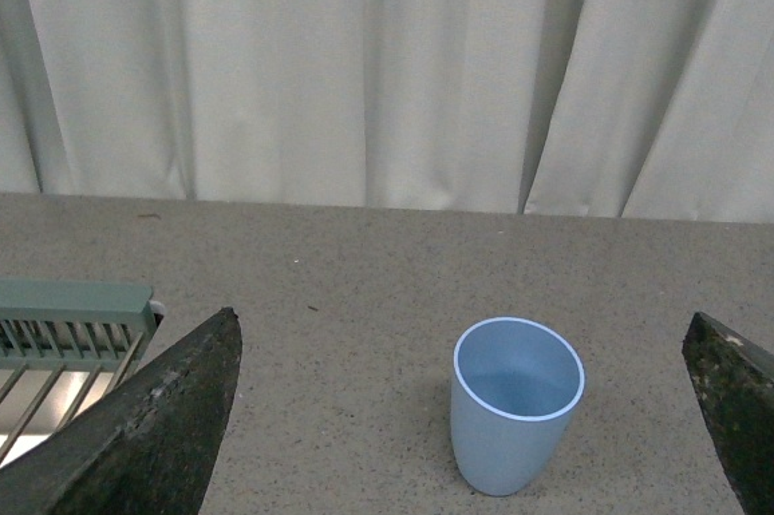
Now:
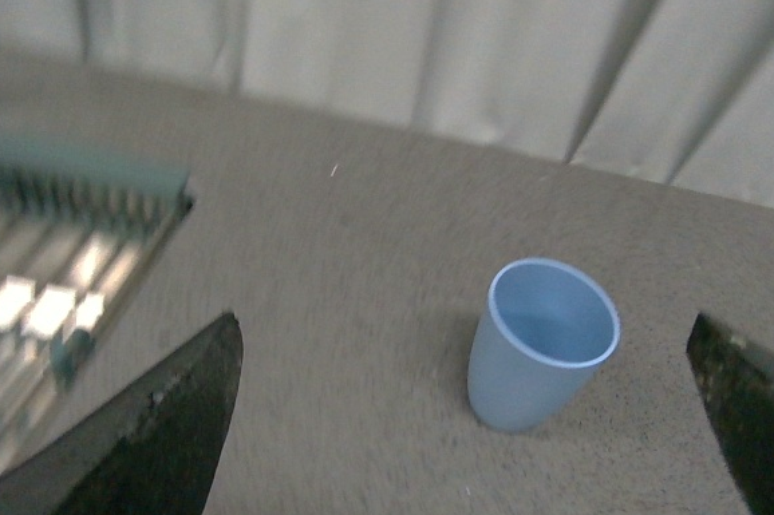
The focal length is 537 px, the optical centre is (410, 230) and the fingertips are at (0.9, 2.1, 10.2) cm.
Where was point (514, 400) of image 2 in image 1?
[501, 463]
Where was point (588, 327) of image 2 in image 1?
[556, 375]
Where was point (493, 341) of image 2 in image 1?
[467, 407]
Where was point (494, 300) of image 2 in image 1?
[460, 366]
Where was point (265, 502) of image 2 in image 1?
out of view
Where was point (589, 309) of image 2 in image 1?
[554, 357]
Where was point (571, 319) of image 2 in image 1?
[538, 370]
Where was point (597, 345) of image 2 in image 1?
[567, 392]
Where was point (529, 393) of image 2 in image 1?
[513, 453]
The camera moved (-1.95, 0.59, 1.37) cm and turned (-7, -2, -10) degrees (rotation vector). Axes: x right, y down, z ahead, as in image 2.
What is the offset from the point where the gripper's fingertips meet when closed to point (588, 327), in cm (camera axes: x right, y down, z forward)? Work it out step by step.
In image 1: (556, 375)
Lens distortion: small
Without the rotation = (556, 375) rotated by (7, 2, 10) degrees = (551, 332)
Disparity in x = 551 - 588 = -37 px
Pixels from centre = 551 - 410 = 141 px
Depth = (focal length * move right - pixels from centre * move ahead) / disparity = (537 * (-1.95) - 141 * 1.37) / (-37) = (-1047.15 - 193.17) / (-37) = -1240.32 / (-37) = 33.5 cm
Right of the camera = (x - centre x) * depth / focal length = (588 - 410) * 33.5 / 537 = 11.1 cm
Down from the camera = (y - centre y) * depth / focal length = (327 - 230) * 33.5 / 537 = 6.1 cm
Offset = (right, down, depth) - fingertips = (11.1, 6.1, 33.5) - (0.9, 2.1, 10.2) = (10.2, 4.0, 23.3) cm
Would closing now pinch that exact spot? no
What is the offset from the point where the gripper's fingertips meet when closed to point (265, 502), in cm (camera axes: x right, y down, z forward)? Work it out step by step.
In image 1: out of view, so can't triangulate
Depth: about 30.7 cm
Right of the camera: about -8.4 cm
Down from the camera: about 15.7 cm
Offset = (right, down, depth) - fingertips = (-8.4, 15.7, 30.7) - (0.9, 2.1, 10.2) = (-9.3, 13.6, 20.5) cm
Would closing now pinch that exact spot? no
